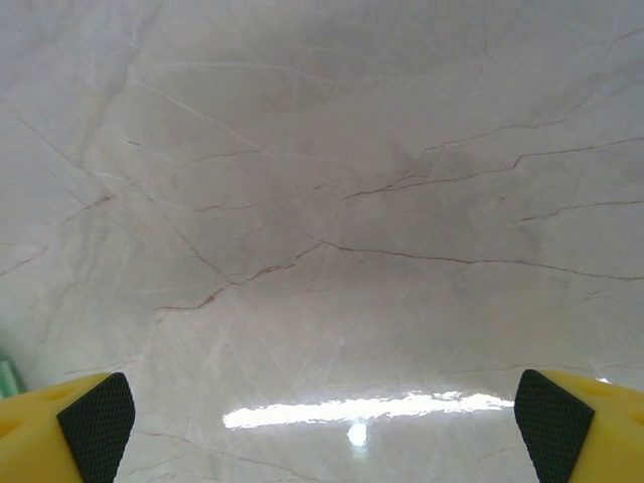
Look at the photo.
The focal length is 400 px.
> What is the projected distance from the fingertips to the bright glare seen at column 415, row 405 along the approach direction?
Approximately 0.021 meters
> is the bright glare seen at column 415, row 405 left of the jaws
Nope
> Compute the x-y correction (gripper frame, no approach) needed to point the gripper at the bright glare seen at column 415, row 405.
0.029 meters to the right and 0.028 meters down
